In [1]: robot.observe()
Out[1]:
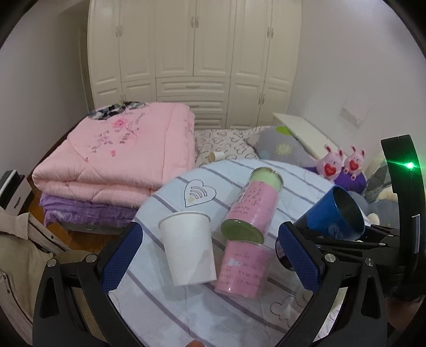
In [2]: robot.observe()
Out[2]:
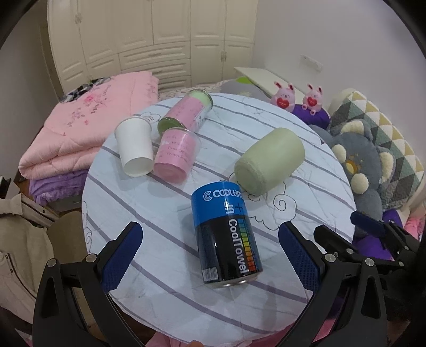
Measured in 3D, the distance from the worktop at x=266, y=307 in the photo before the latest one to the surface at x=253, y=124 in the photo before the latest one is 2.0 m.
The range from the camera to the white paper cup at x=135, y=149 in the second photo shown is 0.2 m.
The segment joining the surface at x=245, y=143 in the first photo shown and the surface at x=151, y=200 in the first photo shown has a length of 1.1 m.
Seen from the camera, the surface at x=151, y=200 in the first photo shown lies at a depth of 0.3 m.
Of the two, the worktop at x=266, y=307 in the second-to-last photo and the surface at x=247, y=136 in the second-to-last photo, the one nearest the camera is the worktop at x=266, y=307 in the second-to-last photo.
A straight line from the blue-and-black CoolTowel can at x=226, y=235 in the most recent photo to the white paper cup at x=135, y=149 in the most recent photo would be 0.2 m long.
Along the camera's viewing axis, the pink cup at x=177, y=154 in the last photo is 0.2 m out.
